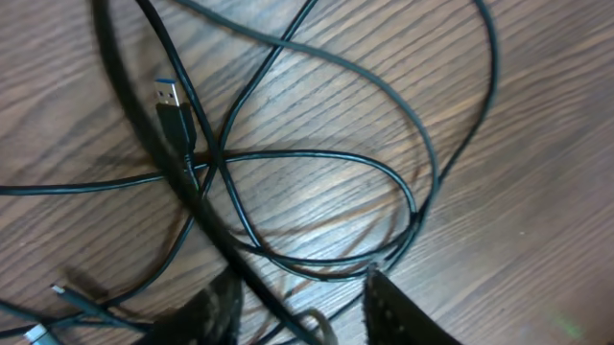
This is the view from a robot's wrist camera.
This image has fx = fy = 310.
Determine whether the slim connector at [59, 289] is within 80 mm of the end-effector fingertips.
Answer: No
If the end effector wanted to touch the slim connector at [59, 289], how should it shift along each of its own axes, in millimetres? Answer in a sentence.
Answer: Using the gripper's own axes, the move from the fingertips to the slim connector at [59, 289] is 158 mm to the left, 81 mm down and 73 mm forward.
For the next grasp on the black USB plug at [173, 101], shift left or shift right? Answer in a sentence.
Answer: To line up with the black USB plug at [173, 101], the gripper must shift left.
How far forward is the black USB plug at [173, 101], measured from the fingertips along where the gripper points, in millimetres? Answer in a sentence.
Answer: Looking down the gripper's axis, the fingertips are behind the black USB plug at [173, 101] by 91 mm.
